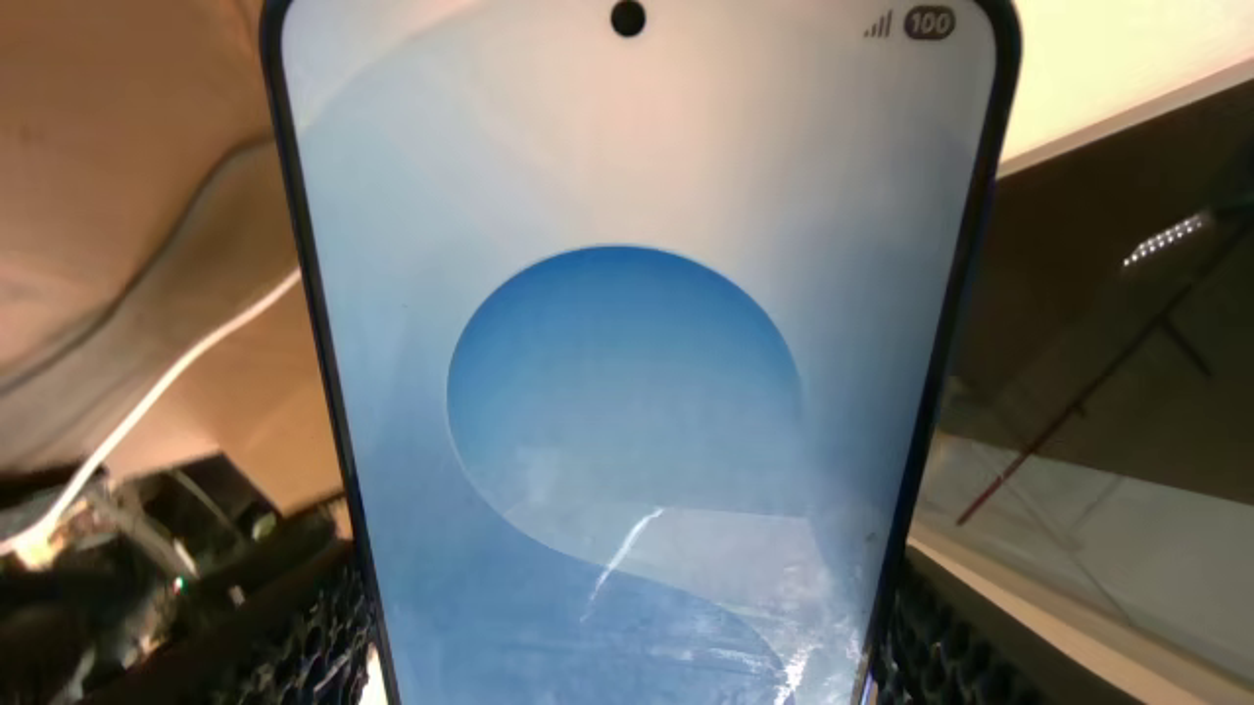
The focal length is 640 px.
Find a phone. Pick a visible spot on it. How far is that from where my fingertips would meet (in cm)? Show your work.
Where the fingertips would meet: pixel (625, 578), depth ~ 9.5 cm
Phone: pixel (637, 196), depth ~ 7.3 cm
Forward = object depth - fingertip depth = 7.3 - 9.5 = -2.2 cm
Right of the fingertips ~ 0.2 cm
Down from the fingertips ~ -5.2 cm
Distance = sqrt(forward**2 + right**2 + down**2) = sqrt((-2.2)**2 + 0.2**2 + (-5.2)**2) = 5.6 cm
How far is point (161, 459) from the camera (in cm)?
75.1
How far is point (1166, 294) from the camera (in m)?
0.616
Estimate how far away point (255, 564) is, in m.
0.377
